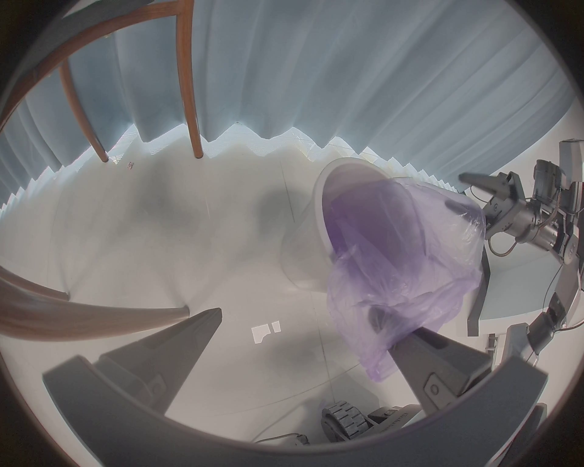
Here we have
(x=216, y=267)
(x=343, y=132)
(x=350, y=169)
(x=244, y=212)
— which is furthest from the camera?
(x=343, y=132)

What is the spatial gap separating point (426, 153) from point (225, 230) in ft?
3.465

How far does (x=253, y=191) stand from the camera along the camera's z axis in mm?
414

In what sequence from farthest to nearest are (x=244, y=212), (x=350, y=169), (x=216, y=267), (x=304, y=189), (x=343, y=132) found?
(x=343, y=132) → (x=304, y=189) → (x=244, y=212) → (x=216, y=267) → (x=350, y=169)

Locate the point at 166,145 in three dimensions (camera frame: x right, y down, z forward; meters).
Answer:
(-0.389, -0.274, 0.364)

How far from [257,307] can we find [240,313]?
39 mm

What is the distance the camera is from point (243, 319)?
30.7cm

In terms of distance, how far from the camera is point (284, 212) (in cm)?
42.4

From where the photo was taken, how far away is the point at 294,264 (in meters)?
0.299

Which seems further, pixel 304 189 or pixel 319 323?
pixel 304 189

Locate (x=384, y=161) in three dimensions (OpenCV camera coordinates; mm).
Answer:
(486, -376, 703)

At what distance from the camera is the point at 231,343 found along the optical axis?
0.919 feet

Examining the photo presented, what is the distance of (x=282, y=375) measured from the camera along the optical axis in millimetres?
282

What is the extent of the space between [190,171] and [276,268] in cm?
35.0

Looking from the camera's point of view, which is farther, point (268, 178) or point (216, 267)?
point (268, 178)

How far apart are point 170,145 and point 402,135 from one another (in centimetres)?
88.1

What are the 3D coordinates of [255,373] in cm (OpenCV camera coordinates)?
(-7.8, 30.6, 26.8)

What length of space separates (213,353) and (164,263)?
223 mm

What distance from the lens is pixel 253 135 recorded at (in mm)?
477

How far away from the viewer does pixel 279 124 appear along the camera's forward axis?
43.0cm

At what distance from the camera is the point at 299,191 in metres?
0.463

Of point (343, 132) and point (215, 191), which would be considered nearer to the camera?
point (215, 191)

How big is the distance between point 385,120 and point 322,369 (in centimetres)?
79.1
